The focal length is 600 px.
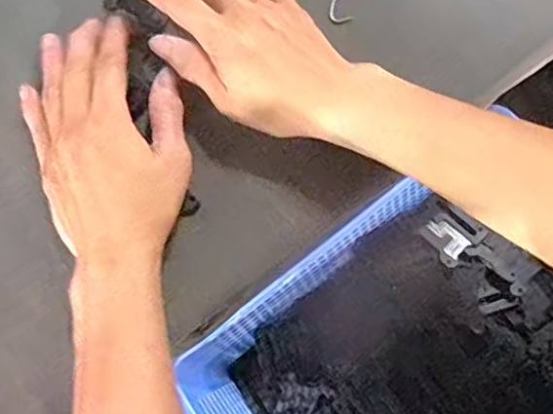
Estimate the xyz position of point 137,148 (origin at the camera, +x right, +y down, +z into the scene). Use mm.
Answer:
(-76, -33, 335)

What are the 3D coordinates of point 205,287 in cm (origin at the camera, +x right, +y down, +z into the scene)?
(-4.2, 4.8, 36.7)

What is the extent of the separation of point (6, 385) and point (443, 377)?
29.1 centimetres

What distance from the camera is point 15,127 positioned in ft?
1.262

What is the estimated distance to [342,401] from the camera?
45.0 cm

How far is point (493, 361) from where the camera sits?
44.8 centimetres

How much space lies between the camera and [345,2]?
38.3 cm

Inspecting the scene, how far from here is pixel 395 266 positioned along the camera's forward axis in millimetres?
455

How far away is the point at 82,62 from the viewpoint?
358 mm

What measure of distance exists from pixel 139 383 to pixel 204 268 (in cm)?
8.5

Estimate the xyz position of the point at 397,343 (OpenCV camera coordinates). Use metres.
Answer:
(0.091, 0.101, 0.451)

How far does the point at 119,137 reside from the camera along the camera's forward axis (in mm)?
334

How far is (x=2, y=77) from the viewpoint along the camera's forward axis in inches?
15.39

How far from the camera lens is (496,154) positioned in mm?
295

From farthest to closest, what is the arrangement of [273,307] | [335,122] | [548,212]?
[273,307] → [335,122] → [548,212]

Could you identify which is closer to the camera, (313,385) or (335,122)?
(335,122)

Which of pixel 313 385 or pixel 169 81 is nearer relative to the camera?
pixel 169 81

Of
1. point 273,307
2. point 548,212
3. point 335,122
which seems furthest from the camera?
point 273,307

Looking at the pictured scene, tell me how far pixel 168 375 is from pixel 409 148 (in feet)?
0.565

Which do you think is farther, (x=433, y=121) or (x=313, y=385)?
(x=313, y=385)

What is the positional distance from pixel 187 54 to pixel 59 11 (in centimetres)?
11.0

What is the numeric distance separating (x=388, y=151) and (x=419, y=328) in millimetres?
186

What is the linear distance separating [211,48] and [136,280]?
5.29 inches
